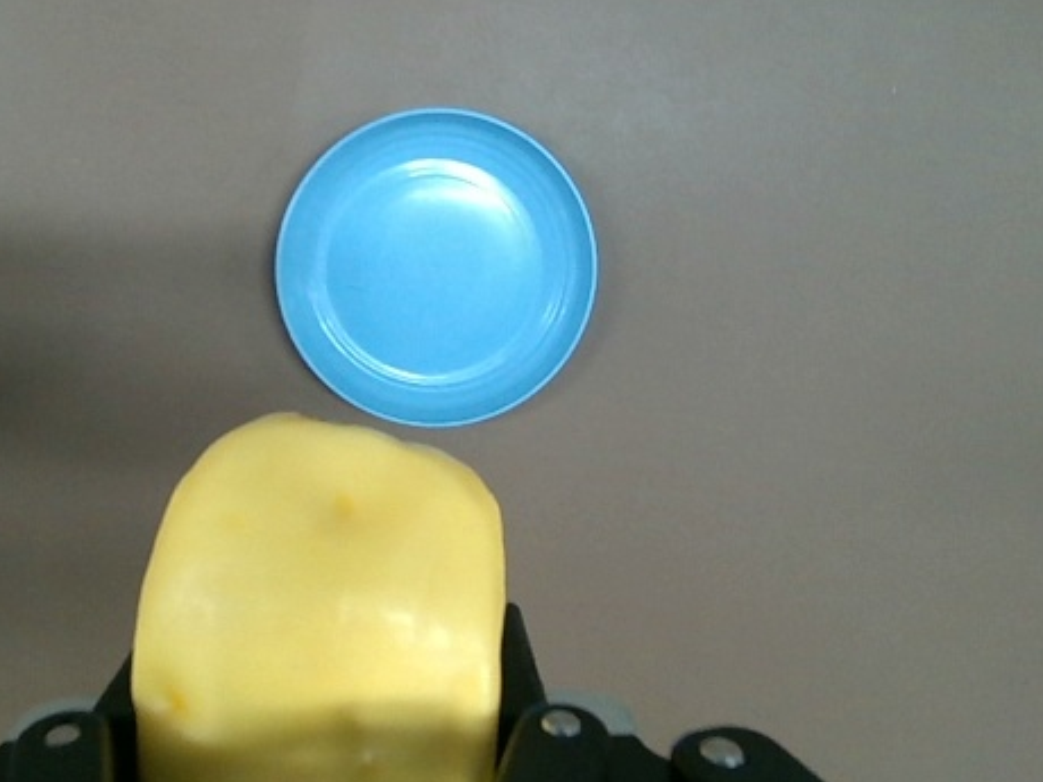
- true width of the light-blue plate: 0.198 m
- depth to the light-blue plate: 0.555 m
